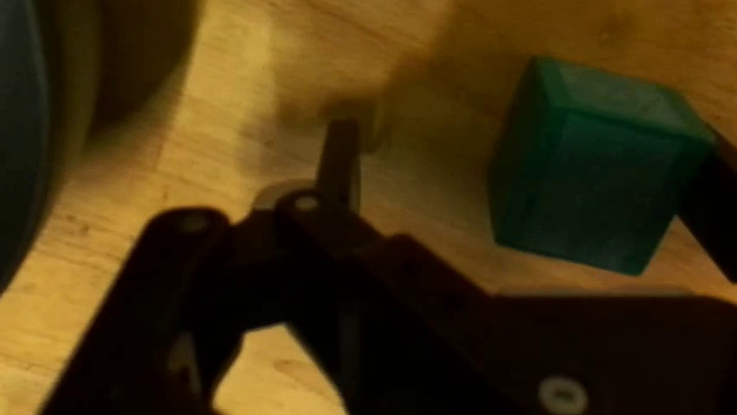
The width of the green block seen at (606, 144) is 42 mm.
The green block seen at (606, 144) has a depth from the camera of 130 mm.
